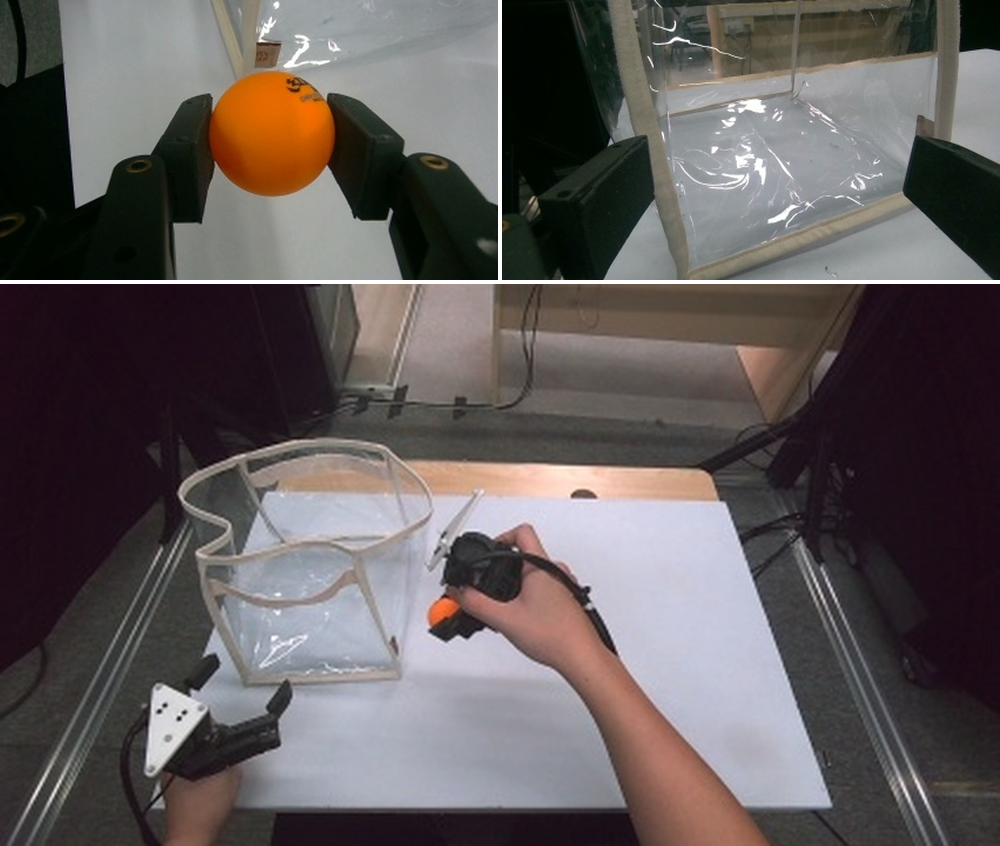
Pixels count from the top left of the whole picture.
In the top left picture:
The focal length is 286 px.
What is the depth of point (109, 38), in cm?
26.8
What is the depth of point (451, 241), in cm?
5.1
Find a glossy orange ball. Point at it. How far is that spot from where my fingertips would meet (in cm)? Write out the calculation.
Where the fingertips would meet: at (271, 145), depth ≈ 11.2 cm
Glossy orange ball: at (272, 134), depth ≈ 8.9 cm
Forward = object depth - fingertip depth = 8.9 - 11.2 = -2.3 cm
Right of the fingertips ≈ -0.1 cm
Down from the fingertips ≈ -0.5 cm
Total distance = √(forward² + right² + down²) = √((-2.3)² + (-0.1)² + (-0.5)²) = 2.4 cm
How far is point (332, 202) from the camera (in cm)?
22.3
